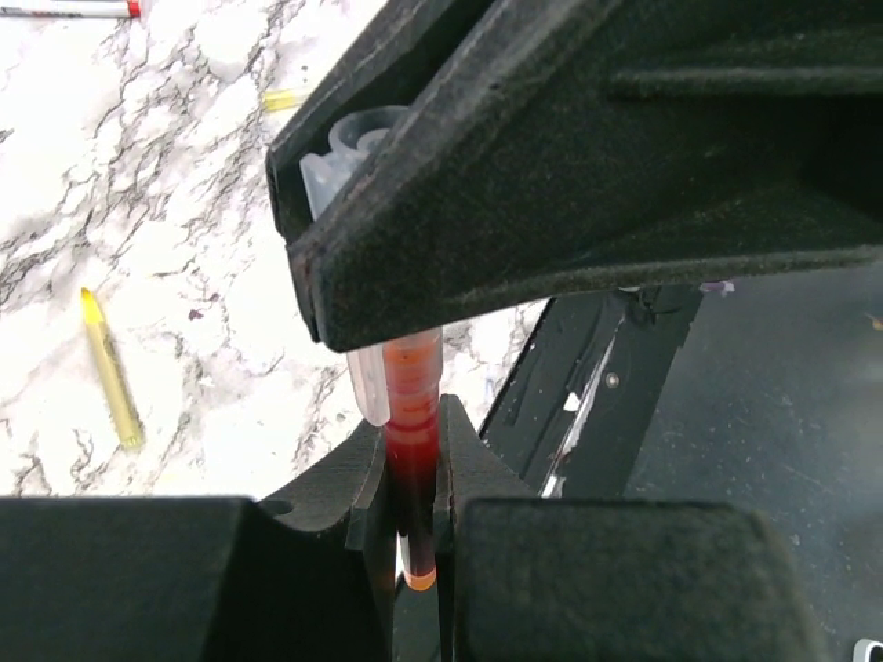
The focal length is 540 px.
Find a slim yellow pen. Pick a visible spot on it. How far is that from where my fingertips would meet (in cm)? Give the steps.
Where the fingertips would meet: pixel (421, 406), depth ≈ 14.9 cm
Slim yellow pen: pixel (124, 414), depth ≈ 32.1 cm
Forward = object depth − fingertip depth = 32.1 − 14.9 = 17.2 cm
Right of the fingertips ≈ -18.6 cm
Down from the fingertips ≈ 2.7 cm
Straight-line distance = √(forward² + right² + down²) = √(17.2² + (-18.6)² + 2.7²) = 25.5 cm
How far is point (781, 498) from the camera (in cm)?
47.5
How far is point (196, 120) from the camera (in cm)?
39.6
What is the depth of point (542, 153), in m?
0.052
